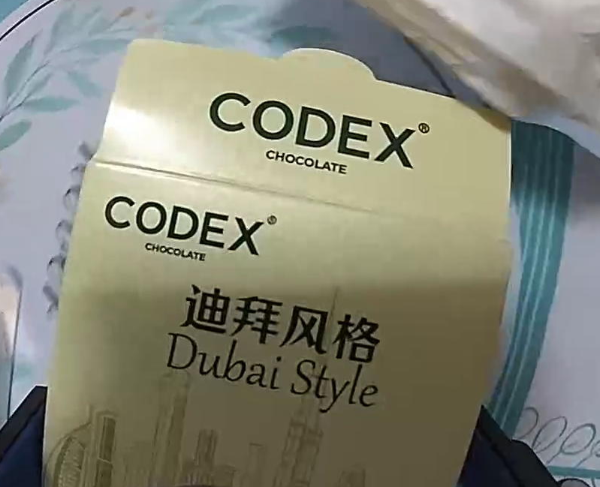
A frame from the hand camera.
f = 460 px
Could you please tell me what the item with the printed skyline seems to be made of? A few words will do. Thin cardboard or card
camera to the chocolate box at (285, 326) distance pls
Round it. Approximately 8 centimetres
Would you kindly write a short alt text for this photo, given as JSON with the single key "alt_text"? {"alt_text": "A pale yellow-green Codex Chocolate box labelled Dubai Style, with its top flap raised, above a surface with a leafy pattern."}
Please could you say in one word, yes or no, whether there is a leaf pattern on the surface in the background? Yes
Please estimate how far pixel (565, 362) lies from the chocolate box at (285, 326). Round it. Approximately 9 centimetres
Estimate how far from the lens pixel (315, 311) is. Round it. Approximately 8 centimetres
